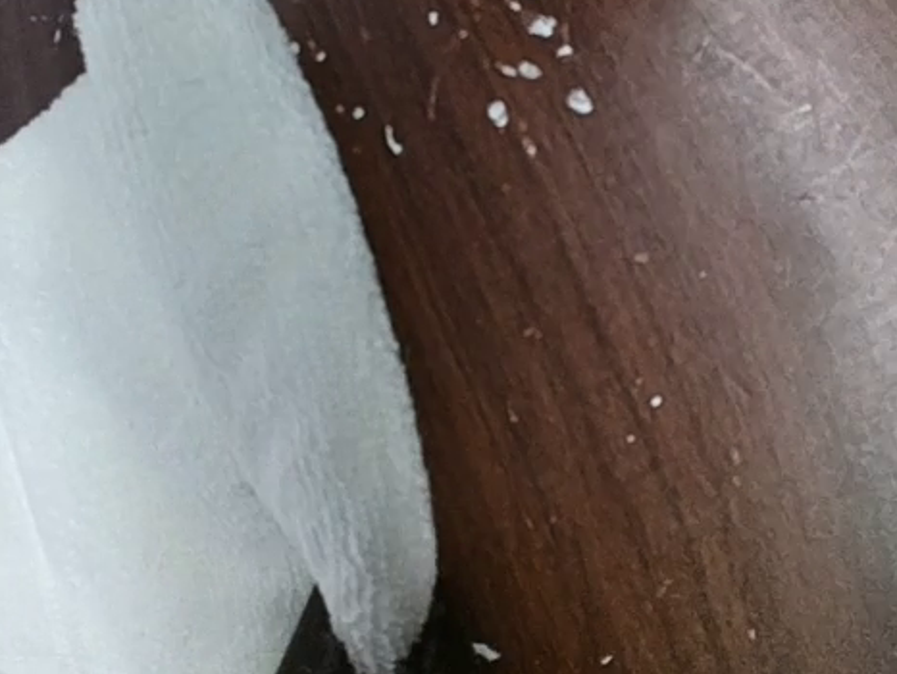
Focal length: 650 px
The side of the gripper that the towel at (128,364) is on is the left.
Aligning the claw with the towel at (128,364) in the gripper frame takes 1.7 in to the left and 1.1 in up.
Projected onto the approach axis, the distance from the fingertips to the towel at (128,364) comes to 1.0 in.
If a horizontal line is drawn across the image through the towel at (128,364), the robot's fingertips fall below it.
